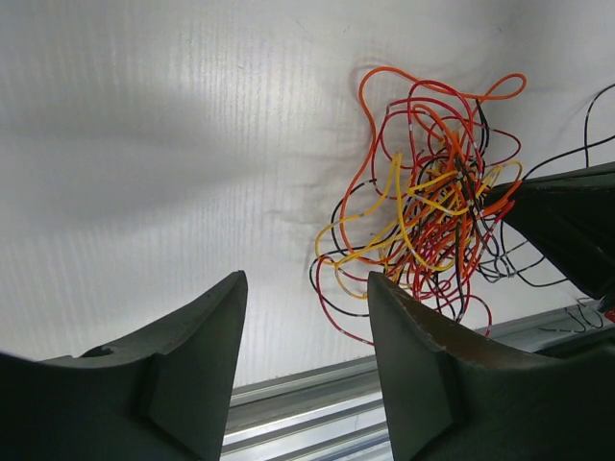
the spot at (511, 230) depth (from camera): 29 cm.
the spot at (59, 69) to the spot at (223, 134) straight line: 7 cm.
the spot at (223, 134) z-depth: 18 cm.
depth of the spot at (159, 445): 7 cm.
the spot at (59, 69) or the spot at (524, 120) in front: The spot at (59, 69).
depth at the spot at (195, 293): 21 cm.
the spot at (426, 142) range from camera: 22 cm.
